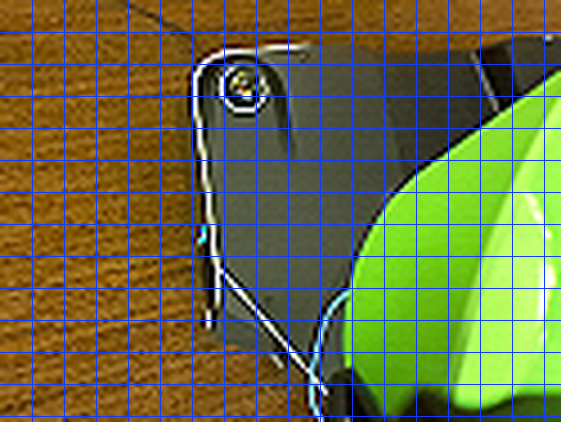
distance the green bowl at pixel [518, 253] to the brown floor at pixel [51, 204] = 704 mm.
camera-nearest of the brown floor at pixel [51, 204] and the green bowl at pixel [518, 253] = The green bowl.
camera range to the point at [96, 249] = 689 mm.
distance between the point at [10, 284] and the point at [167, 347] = 267 mm.
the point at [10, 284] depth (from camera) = 661 mm.
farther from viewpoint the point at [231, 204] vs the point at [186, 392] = The point at [186, 392].
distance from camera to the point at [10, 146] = 683 mm.
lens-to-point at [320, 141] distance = 465 mm.
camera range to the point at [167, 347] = 693 mm.
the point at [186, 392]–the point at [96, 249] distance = 285 mm.
